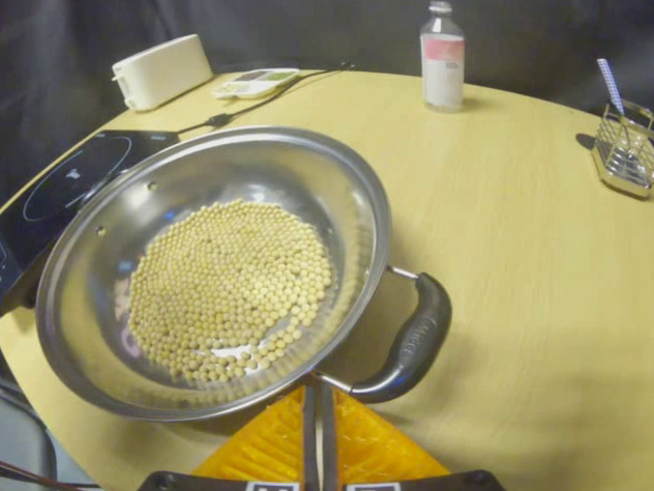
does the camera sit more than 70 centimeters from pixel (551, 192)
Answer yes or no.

No.

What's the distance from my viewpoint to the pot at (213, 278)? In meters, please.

0.255 meters.

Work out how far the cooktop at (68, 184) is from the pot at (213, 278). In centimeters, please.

29.9 centimeters.

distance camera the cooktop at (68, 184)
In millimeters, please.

342 millimeters.

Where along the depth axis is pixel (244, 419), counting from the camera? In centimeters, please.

18.3 centimeters.

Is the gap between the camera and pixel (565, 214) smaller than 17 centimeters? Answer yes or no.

No.

